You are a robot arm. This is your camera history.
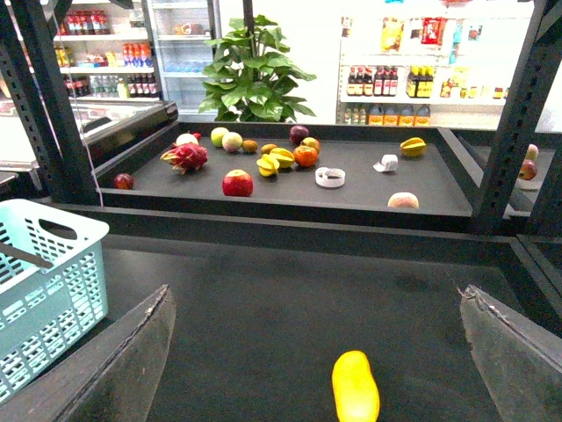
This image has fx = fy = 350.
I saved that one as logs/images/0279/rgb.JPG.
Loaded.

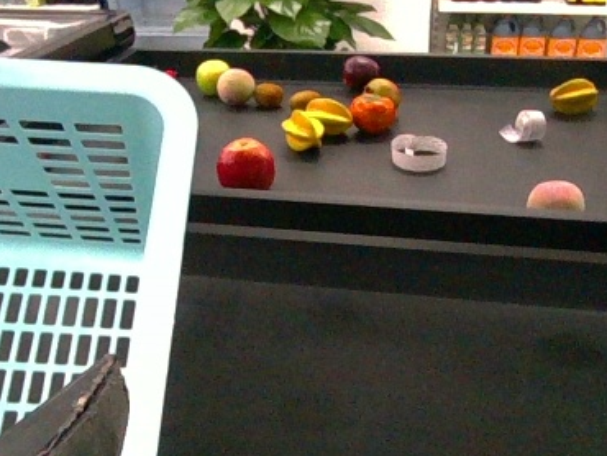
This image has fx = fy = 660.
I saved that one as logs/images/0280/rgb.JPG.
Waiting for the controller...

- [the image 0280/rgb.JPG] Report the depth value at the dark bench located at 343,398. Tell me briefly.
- The camera is 27.1 inches from the dark bench located at 343,398.
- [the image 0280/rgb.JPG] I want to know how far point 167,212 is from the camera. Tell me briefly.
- Looks like 12.3 inches.
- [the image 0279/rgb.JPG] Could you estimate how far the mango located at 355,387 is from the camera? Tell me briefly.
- Looks like 19.3 inches.
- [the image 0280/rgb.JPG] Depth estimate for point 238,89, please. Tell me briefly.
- The depth is 55.5 inches.
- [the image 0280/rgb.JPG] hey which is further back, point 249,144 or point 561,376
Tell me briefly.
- The more distant is point 249,144.
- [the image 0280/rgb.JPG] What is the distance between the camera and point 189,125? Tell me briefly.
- 13.0 inches.
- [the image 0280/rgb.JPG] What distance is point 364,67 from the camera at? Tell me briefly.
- Estimated at 57.3 inches.
